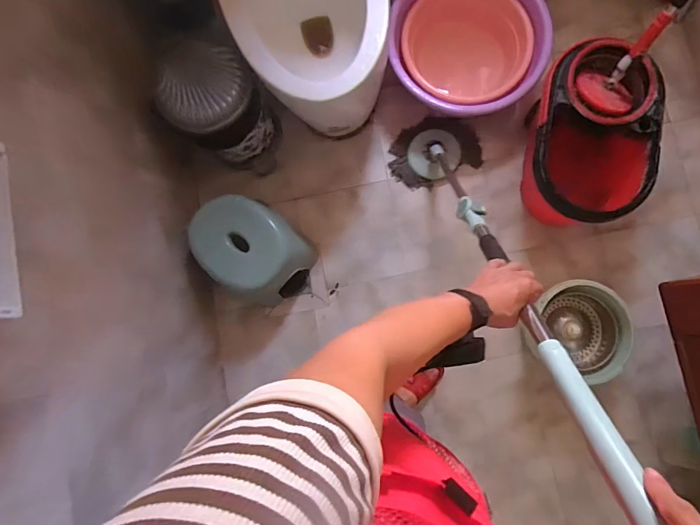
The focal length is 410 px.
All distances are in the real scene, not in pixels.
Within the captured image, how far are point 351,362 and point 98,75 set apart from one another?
1.04m

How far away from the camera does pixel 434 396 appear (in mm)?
1166

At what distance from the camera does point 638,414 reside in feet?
3.47

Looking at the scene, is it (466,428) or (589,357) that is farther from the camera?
(466,428)

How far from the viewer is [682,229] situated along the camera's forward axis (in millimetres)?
1078

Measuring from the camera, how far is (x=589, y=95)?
945 mm

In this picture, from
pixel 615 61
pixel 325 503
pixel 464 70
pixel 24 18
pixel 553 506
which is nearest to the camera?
pixel 325 503

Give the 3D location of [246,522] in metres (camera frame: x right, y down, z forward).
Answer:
(-0.030, 0.076, 0.124)

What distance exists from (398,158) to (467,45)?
37.4 cm

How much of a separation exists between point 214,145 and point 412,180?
0.56 meters

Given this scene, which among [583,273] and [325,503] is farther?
[583,273]

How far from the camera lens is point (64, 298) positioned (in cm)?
74.1

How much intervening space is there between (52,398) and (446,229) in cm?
97.5

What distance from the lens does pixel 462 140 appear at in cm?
120.9

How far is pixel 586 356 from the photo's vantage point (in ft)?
3.35

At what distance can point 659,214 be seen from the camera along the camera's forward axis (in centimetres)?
109.7

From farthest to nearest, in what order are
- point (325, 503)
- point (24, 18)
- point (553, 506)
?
point (553, 506) → point (24, 18) → point (325, 503)

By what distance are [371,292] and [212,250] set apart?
0.46 metres

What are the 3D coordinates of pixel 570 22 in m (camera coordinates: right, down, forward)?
(0.680, -0.738, 1.196)

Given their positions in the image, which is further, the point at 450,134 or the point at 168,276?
the point at 450,134

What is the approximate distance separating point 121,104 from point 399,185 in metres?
0.73

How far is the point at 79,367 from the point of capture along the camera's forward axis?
74.8 cm

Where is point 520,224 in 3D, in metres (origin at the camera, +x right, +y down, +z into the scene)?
(0.519, -0.114, 1.200)
